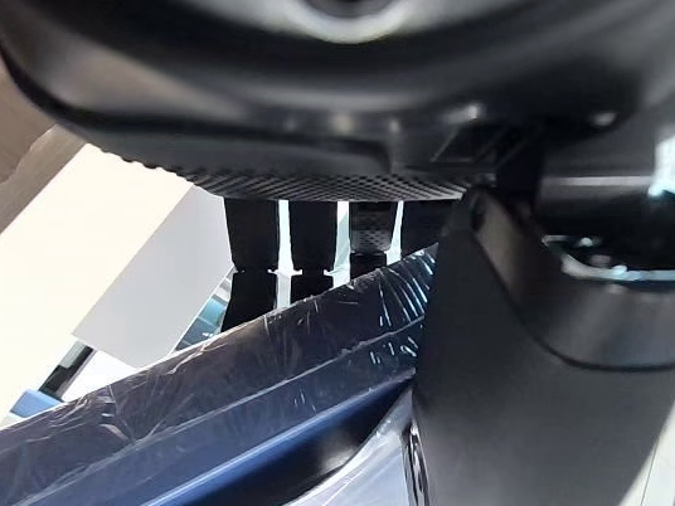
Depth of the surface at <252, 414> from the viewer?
7.6 centimeters
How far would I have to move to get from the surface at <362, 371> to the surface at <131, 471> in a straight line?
4.9 centimeters
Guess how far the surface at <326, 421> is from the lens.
7.6 centimeters
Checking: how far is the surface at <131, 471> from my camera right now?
7.1 centimeters
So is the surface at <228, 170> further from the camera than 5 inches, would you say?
no
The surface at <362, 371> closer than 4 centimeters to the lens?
no
